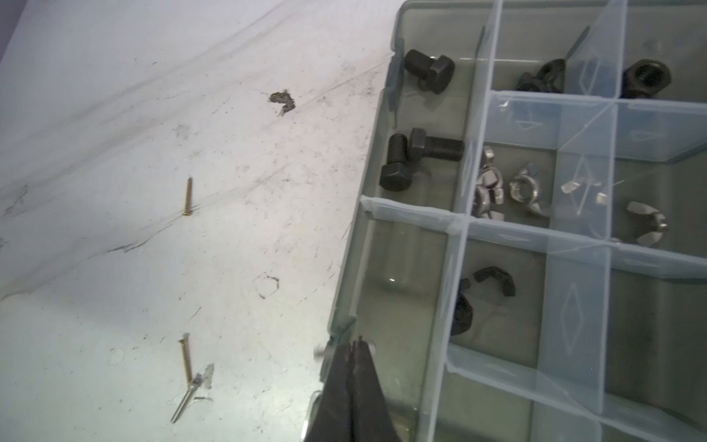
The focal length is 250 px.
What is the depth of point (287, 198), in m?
0.23
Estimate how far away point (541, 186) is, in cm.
18.0
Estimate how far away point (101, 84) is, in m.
0.33
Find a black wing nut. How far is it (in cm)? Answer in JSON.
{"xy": [496, 274], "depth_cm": 17.0}
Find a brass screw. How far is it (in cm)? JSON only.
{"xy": [188, 195], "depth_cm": 25.3}
